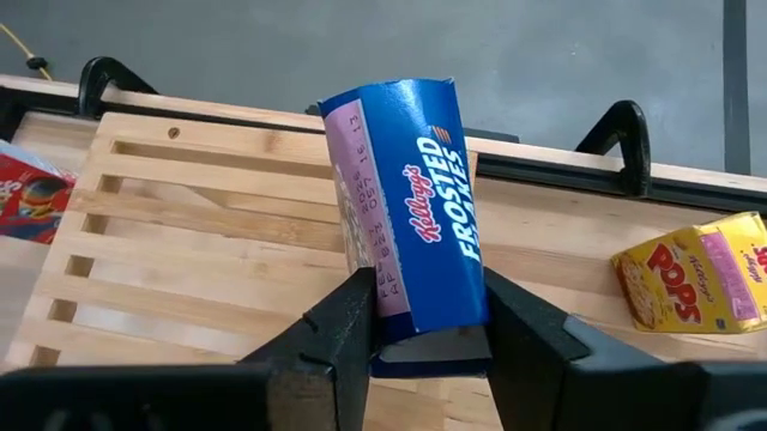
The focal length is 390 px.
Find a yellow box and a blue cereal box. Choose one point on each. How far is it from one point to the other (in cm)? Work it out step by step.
Yellow box: pixel (693, 273), depth ≈ 26.9 cm
Blue cereal box: pixel (392, 120), depth ≈ 9.5 cm
Offset across the image ≈ 22.0 cm
Depth offset = 26.9 - 9.5 = 17.4 cm
Total distance = sqrt(offset across the image^2 + depth offset^2) = sqrt(22.0^2 + 17.4^2) = 28.0 cm
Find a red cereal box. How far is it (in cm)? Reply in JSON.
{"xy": [36, 184], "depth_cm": 36.3}
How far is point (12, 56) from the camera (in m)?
1.622
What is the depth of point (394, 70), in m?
1.436
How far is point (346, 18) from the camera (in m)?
1.521
